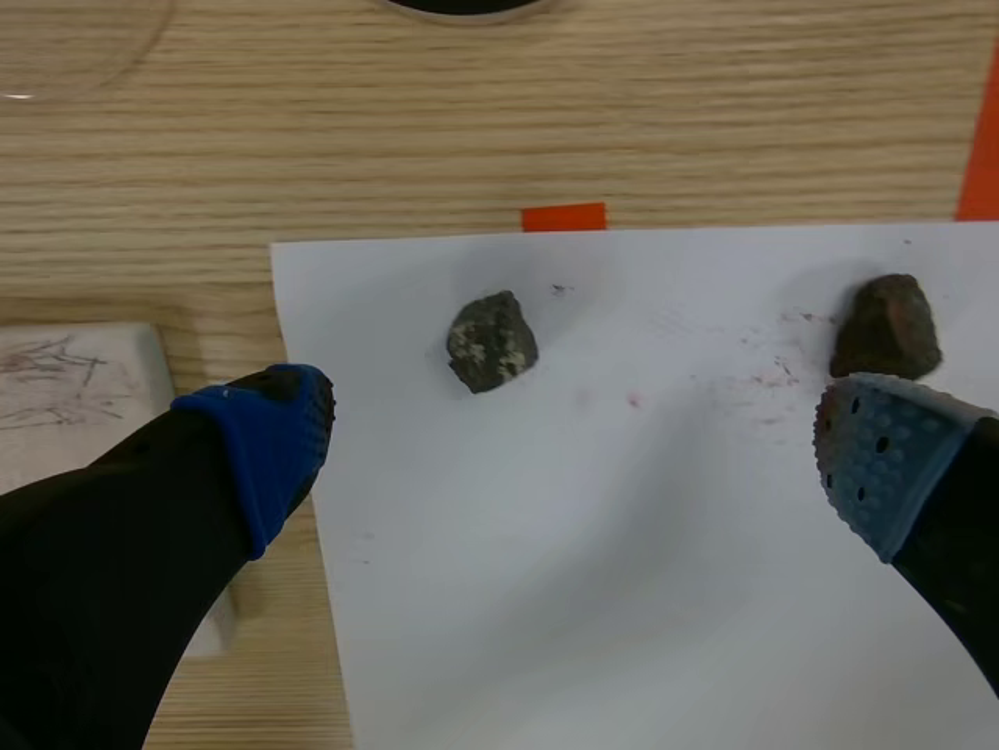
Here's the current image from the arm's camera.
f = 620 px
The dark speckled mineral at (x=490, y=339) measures two centimetres across.
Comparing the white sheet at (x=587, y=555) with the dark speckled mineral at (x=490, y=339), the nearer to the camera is the dark speckled mineral.
